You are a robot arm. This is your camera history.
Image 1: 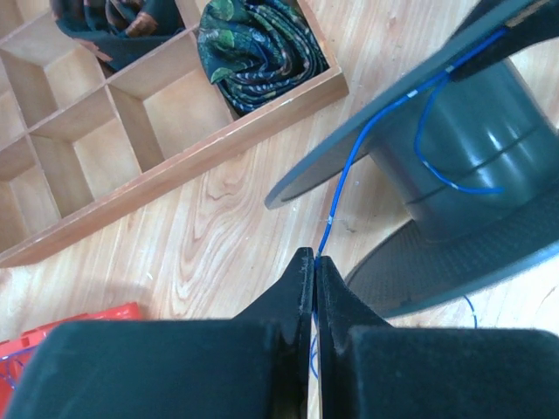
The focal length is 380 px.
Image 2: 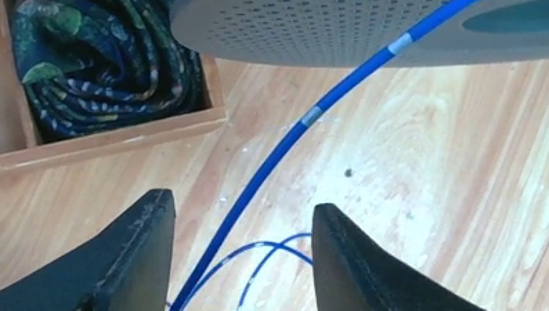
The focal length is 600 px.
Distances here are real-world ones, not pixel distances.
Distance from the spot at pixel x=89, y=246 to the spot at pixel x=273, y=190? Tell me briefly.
22.7 cm
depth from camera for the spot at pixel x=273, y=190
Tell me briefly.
33.0 cm.
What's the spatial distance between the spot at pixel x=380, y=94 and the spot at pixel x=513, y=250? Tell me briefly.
Roughly 12.3 cm.
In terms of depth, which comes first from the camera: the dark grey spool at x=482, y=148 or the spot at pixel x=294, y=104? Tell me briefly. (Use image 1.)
I'd say the dark grey spool at x=482, y=148.
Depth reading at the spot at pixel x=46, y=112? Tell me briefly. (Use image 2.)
25.8 cm or so.
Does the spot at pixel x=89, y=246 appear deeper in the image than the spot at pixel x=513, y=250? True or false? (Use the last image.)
False.
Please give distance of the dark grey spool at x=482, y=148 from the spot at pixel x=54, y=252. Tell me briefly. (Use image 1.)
It comes to 39.1 cm.
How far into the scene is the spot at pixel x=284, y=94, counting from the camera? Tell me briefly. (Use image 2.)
It's 33.6 cm away.
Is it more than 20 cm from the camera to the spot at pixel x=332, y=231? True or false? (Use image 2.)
False.
